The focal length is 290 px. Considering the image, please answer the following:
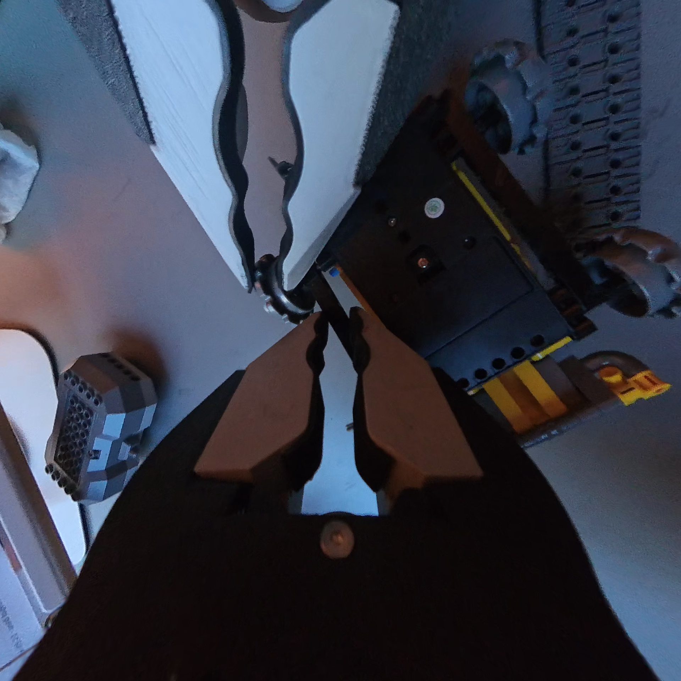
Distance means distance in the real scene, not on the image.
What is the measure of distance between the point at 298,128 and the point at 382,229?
0.05m

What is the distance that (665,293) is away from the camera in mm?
99

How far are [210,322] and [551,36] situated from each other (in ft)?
0.79

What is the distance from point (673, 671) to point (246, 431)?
0.32m

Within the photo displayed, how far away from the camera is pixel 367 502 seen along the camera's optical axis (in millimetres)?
205

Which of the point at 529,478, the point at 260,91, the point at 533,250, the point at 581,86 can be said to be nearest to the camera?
the point at 529,478

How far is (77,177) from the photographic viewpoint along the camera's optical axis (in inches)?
7.85

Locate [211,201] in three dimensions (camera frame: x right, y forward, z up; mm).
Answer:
(-44, 98, 48)

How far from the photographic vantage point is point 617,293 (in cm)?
10.9

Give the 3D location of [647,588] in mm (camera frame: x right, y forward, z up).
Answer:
(191, 178, -154)

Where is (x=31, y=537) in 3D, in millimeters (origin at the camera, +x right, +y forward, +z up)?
(-185, 171, -118)

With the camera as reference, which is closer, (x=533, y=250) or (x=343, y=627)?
(x=343, y=627)

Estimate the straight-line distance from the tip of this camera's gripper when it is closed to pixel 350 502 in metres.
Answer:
0.14

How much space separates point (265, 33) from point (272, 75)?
2.1 cm

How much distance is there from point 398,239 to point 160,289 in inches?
6.87

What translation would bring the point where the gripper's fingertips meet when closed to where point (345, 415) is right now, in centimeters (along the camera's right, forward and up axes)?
(0.4, 4.4, -6.6)

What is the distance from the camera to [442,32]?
0.07 meters

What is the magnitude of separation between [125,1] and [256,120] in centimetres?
12.0

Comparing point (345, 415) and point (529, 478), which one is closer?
point (529, 478)

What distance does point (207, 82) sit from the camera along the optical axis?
74 millimetres

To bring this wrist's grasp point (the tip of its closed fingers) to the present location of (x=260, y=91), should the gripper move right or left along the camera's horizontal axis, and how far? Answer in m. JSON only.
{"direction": "left", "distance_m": 0.047}

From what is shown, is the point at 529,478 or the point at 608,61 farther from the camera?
the point at 608,61

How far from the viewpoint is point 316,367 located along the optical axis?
0.352ft

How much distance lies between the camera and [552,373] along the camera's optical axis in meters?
0.12

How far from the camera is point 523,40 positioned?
13.9cm

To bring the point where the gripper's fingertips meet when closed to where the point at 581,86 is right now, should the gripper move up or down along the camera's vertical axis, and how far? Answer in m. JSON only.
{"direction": "up", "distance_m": 0.105}

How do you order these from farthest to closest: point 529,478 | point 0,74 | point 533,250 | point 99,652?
point 0,74 > point 533,250 > point 529,478 > point 99,652
